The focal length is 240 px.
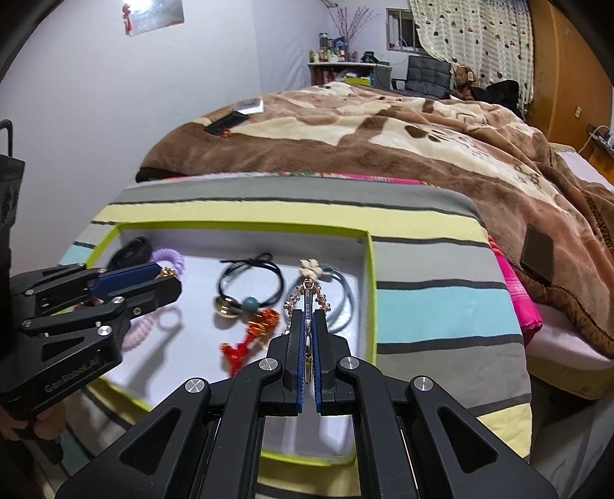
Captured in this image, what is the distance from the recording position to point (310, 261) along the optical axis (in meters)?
0.17

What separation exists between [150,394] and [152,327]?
0.06 metres

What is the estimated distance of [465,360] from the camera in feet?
0.39

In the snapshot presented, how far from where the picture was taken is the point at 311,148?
0.50 metres

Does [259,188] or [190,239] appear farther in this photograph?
[259,188]

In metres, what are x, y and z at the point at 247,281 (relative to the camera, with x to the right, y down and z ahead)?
(-0.045, 0.019, 0.181)

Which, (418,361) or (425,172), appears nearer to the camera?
(418,361)

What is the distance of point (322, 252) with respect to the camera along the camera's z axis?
18.5 cm

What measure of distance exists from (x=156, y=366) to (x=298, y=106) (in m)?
0.95

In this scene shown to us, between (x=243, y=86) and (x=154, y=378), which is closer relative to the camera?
(x=154, y=378)

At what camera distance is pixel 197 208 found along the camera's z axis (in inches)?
10.42

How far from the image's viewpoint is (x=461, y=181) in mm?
390

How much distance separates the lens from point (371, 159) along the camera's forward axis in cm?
46.6

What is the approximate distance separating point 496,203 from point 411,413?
0.49m

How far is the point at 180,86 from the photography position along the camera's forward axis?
1061 mm

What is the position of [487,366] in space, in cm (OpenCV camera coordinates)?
(12.4, 7.5, 11.3)

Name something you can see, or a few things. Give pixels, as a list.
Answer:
- rose-gold beaded chain bracelet [307,296]
- red knotted cord bracelet [250,338]

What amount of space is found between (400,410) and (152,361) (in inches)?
6.39
